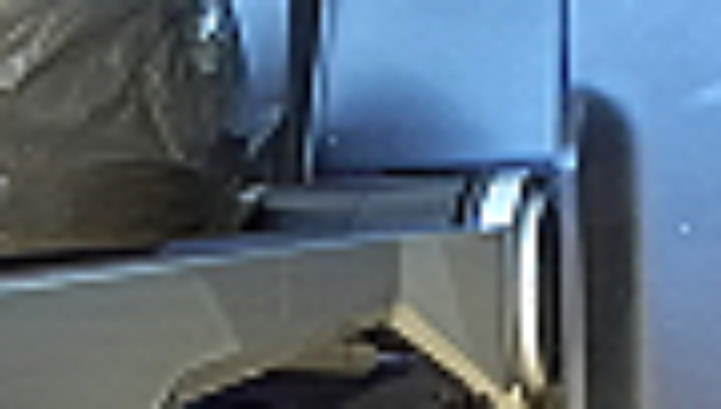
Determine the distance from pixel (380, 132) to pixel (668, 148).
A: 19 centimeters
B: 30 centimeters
A: 19 centimeters
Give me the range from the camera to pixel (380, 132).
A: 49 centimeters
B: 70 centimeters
A: 49 centimeters
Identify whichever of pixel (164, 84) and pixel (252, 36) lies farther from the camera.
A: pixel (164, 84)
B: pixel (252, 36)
B: pixel (252, 36)
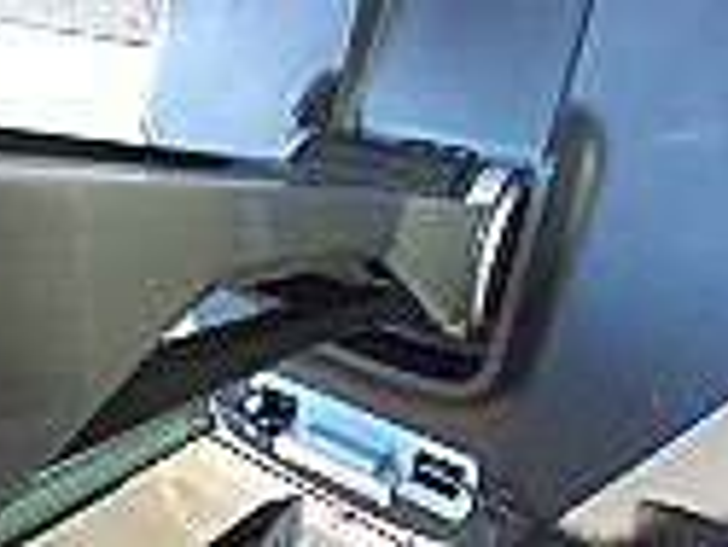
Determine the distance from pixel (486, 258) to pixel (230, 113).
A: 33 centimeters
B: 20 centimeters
A: 33 centimeters
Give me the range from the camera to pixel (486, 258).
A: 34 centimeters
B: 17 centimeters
A: 34 centimeters
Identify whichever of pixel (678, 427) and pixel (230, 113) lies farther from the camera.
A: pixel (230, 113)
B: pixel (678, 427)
A: pixel (230, 113)
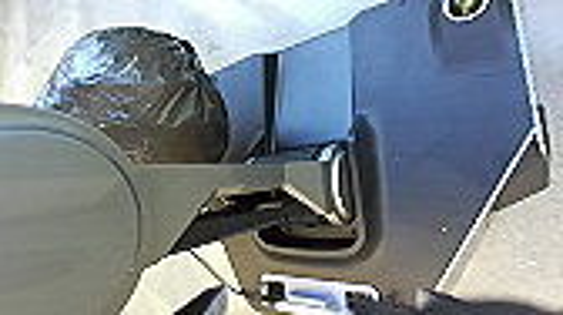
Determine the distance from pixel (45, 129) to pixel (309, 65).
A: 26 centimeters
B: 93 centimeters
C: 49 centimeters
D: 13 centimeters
C: 49 centimeters
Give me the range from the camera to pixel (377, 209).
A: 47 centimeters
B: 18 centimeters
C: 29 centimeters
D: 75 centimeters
A: 47 centimeters
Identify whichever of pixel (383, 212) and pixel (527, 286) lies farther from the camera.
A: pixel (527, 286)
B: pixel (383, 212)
A: pixel (527, 286)
